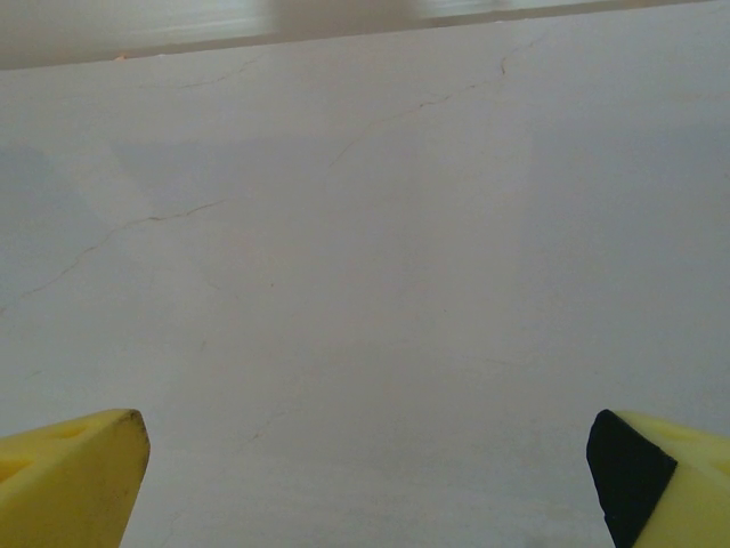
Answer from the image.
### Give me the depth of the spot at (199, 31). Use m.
about 0.441m

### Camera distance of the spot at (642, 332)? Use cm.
about 17.4cm

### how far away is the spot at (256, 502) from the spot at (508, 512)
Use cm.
about 8.6cm

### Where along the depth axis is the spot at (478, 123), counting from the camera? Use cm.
about 27.8cm

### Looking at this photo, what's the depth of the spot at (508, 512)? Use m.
about 0.143m

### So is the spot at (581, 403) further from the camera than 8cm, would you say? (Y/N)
Y

